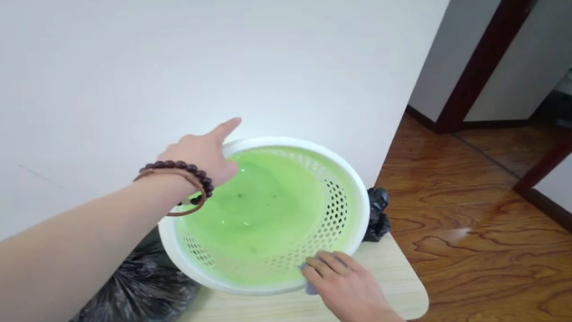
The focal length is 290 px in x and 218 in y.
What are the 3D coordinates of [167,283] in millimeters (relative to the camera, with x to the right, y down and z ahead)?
(-185, 253, 418)

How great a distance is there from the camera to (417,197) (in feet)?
4.692

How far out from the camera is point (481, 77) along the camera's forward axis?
181.1 cm

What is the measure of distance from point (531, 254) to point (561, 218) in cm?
37.8

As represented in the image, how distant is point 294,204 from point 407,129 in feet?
5.732

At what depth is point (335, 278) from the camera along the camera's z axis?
13.03 inches

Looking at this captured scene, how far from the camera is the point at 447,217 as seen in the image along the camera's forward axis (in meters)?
1.289

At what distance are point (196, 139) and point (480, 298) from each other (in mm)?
1187

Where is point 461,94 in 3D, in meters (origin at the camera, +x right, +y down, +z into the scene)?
(1.152, -0.564, 1.956)

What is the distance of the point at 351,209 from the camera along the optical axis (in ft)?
1.375

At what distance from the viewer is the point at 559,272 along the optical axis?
3.429ft

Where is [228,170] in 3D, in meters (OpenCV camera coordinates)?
(-0.061, 0.014, 0.304)

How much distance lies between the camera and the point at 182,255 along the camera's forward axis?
1.062 ft

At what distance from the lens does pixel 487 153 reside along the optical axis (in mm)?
1892

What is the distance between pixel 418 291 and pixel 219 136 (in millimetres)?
501

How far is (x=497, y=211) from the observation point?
1381 millimetres

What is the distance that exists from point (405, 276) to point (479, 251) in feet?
2.772

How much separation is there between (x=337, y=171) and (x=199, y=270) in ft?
0.805
